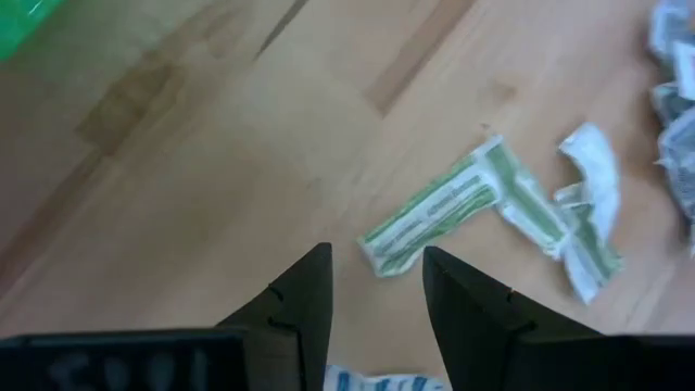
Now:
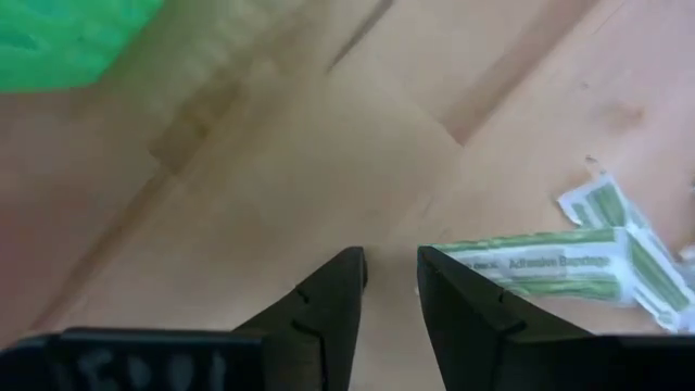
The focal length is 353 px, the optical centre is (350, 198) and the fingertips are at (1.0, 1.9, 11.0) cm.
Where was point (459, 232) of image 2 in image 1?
[386, 194]
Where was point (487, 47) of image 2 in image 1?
[390, 33]
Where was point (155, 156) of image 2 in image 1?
[85, 139]
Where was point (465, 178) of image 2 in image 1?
[388, 145]
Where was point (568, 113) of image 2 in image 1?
[463, 89]
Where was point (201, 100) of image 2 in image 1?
[133, 81]
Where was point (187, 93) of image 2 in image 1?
[116, 74]
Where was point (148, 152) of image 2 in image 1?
[76, 134]
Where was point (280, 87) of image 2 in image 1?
[213, 69]
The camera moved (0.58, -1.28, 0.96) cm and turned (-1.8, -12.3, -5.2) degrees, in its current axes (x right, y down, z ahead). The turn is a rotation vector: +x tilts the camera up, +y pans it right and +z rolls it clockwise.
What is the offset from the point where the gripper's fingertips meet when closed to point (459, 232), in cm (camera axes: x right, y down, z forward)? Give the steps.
Same point in image 1: (386, 194)
Lens distortion: small
With the camera's turn undone = (386, 194) rotated by (1.8, 12.3, 5.2) degrees = (466, 189)
Parallax in y = 189 - 232 = -43 px
Pixels from centre = 189 - 198 = -9 px
Depth = (focal length · move down - pixels from centre · move ahead) / parallax = (353 · (-1.28) - (-9) · 0.96) / (-43) = (-451.84 - (-8.64)) / (-43) = -443.2 / (-43) = 10.3 cm
Right of the camera = (x - centre x) · depth / focal length = (459 - 350) · 10.3 / 353 = 3.2 cm
Down from the camera = (y - centre y) · depth / focal length = (232 - 198) · 10.3 / 353 = 1.0 cm
Offset = (right, down, depth) - fingertips = (3.2, 1.0, 10.3) - (1.0, 1.9, 11.0) = (2.2, -0.9, -0.7) cm
Would closing now pinch that exact spot? maybe
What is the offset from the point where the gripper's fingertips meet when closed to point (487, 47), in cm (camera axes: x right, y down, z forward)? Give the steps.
Same point in image 1: (390, 33)
Lens distortion: small
With the camera's turn undone = (390, 33) rotated by (1.8, 12.3, 5.2) degrees = (488, 18)
Parallax in y = 18 - 47 = -29 px
Pixels from centre = 18 - 198 = -180 px
Depth = (focal length · move down - pixels from centre · move ahead) / parallax = (353 · (-1.28) - (-180) · 0.96) / (-29) = (-451.84 - (-172.8)) / (-29) = -279.04 / (-29) = 9.6 cm
Right of the camera = (x - centre x) · depth / focal length = (487 - 350) · 9.6 / 353 = 3.7 cm
Down from the camera = (y - centre y) · depth / focal length = (47 - 198) · 9.6 / 353 = -4.1 cm
Offset = (right, down, depth) - fingertips = (3.7, -4.1, 9.6) - (1.0, 1.9, 11.0) = (2.7, -6.0, -1.4) cm
Would closing now pinch that exact spot? no
